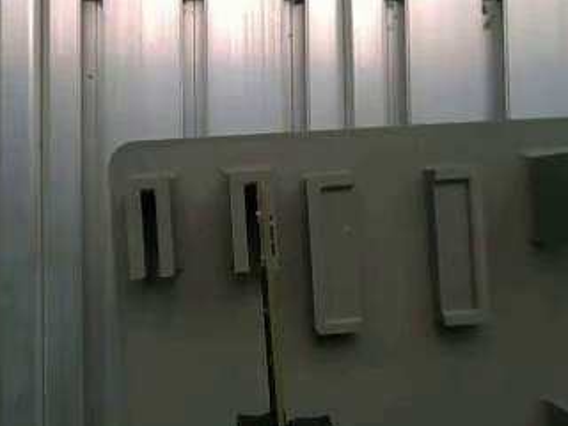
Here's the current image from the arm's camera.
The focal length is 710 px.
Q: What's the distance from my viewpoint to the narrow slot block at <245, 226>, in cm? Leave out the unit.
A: 24.9
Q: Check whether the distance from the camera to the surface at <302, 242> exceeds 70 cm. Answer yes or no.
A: No.
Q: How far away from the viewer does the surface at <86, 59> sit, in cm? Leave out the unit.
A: 27.1
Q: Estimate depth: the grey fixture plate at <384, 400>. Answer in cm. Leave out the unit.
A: 27.3
